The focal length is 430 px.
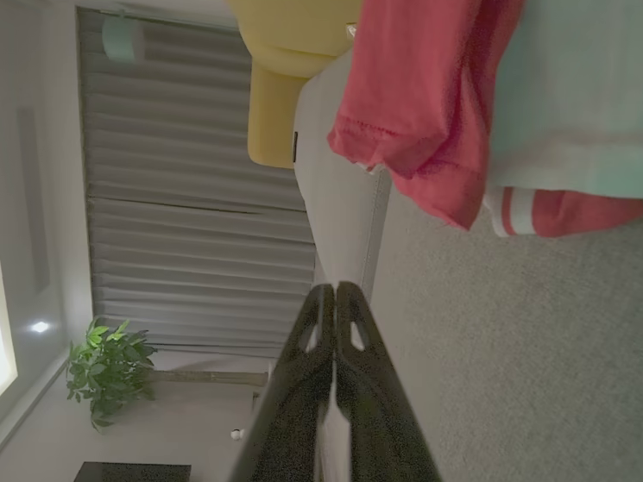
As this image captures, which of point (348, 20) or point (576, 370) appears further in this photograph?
point (348, 20)

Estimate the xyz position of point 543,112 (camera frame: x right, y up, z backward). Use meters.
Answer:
(0.077, 0.045, -0.148)

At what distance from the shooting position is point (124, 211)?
386.1 centimetres

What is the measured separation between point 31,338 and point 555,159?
440.4 centimetres

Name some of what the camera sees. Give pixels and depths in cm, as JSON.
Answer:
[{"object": "potted plant", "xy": [110, 372], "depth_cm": 332.9}, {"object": "garment", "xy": [511, 82], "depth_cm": 15.4}]

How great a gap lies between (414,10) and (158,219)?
13.235 ft

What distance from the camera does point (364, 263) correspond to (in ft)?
2.232

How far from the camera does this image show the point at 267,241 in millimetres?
4051

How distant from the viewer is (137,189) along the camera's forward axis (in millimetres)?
3810

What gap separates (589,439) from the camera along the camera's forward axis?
143mm

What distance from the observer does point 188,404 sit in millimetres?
3611

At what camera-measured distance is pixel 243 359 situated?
431.6 cm

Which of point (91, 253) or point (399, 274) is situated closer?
point (399, 274)

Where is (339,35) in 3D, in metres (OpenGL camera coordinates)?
(0.045, 0.511, -1.082)

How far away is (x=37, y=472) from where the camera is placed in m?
2.768

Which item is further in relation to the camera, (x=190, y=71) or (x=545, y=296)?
(x=190, y=71)

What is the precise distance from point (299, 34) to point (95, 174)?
3.179m

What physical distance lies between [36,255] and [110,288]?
689mm
